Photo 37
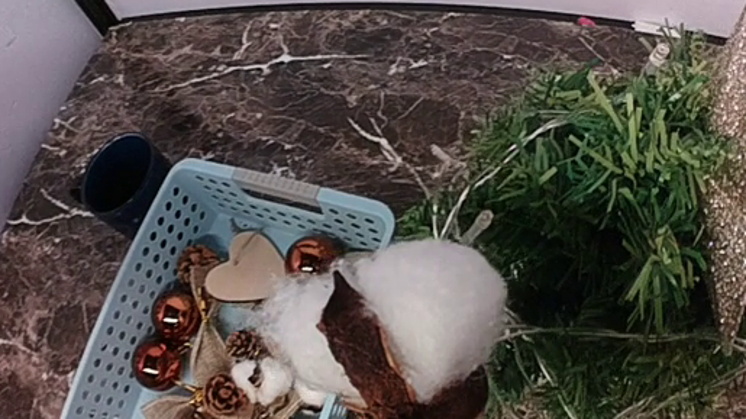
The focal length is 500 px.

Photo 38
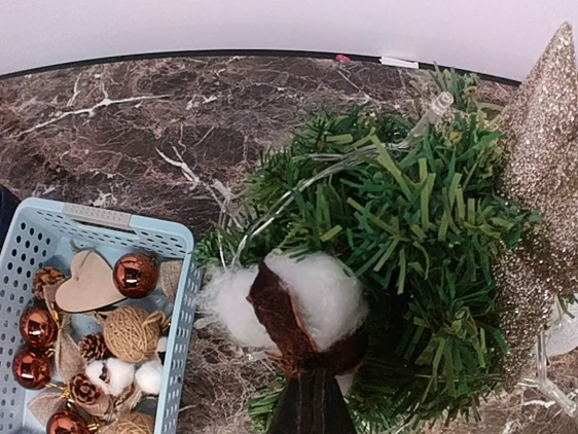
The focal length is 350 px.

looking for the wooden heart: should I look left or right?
Left
